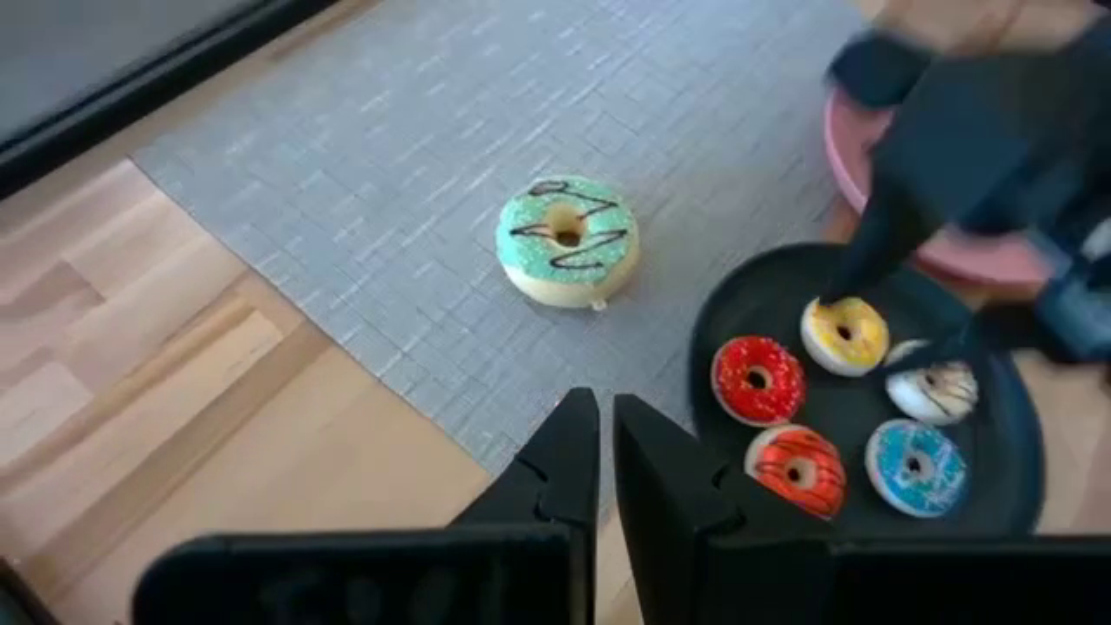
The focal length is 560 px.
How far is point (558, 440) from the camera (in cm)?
8.2
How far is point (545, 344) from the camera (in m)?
0.32
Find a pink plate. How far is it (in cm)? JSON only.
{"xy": [1000, 261], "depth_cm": 35.7}
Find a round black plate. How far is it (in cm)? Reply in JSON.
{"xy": [757, 301], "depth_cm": 33.4}
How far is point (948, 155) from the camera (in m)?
0.17
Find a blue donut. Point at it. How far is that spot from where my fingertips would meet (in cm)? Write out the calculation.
Where the fingertips would meet: pixel (612, 416), depth ≈ 11.0 cm
Blue donut: pixel (915, 467), depth ≈ 29.3 cm
Ahead = object depth − fingertip depth = 29.3 − 11.0 = 18.3 cm
Right of the fingertips ≈ 17.7 cm
Down from the fingertips ≈ 6.0 cm
Straight-line distance = √(ahead² + right² + down²) = √(18.3² + 17.7² + 6.0²) = 26.2 cm
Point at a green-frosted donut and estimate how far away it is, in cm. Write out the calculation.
Pixel: (565, 226)
Edge pixels: (500, 216), (631, 242)
Span in pixels = √((631 − 500)² + (242 − 216)²) = 134 px
True span ≈ 7.6 cm
Depth = focal length × true span / span in pixels = 560 × 7.6 / 134 = 31.8 cm
